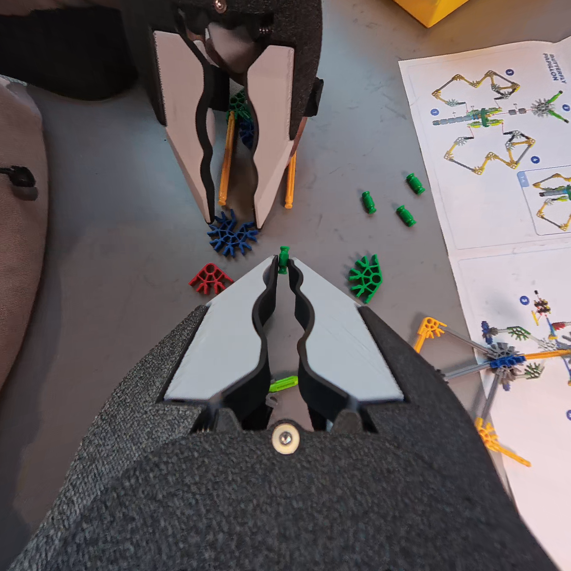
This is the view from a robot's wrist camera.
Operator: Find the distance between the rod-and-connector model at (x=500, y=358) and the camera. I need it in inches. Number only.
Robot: 6.3
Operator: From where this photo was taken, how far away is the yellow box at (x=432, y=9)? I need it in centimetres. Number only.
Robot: 20.8
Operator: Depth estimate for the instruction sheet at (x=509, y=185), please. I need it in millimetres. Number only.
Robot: 192
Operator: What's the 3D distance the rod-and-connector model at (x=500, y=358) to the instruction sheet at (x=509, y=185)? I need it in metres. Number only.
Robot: 0.137
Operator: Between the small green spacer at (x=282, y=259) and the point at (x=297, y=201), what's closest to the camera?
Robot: small green spacer at (x=282, y=259)
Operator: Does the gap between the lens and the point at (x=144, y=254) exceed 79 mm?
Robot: Yes.
